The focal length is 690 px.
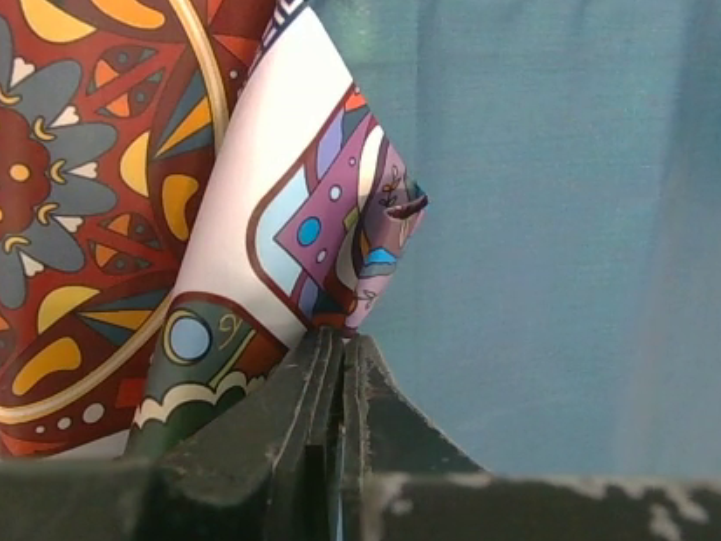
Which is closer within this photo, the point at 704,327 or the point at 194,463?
the point at 194,463

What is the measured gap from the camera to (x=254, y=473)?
7.3cm

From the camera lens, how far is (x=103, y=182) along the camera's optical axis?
11.9 centimetres

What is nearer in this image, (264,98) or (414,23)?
(264,98)

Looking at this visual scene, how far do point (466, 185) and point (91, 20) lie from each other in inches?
3.52

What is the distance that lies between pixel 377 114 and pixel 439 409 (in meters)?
0.082

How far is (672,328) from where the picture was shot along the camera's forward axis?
0.223m

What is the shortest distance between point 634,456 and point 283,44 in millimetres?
192

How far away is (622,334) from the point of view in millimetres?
209

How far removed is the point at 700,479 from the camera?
26.6cm

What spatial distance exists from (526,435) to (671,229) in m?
0.076

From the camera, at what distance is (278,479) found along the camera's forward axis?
0.231ft

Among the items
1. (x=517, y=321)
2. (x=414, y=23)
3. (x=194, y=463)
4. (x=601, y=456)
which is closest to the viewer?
(x=194, y=463)

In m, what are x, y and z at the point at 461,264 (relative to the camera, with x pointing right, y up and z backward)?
(0.025, 0.002, -0.170)

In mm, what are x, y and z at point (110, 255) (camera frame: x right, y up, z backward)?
(-45, 3, -123)

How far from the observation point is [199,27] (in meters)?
0.119

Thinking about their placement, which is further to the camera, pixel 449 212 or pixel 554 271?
pixel 554 271

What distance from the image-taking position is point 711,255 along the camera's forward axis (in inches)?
8.65

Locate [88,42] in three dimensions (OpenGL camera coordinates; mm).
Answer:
(-44, 37, -110)

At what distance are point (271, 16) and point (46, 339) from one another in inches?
2.81

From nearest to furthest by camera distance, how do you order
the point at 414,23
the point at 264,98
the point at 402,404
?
the point at 402,404 < the point at 264,98 < the point at 414,23

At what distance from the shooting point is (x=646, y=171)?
190 millimetres
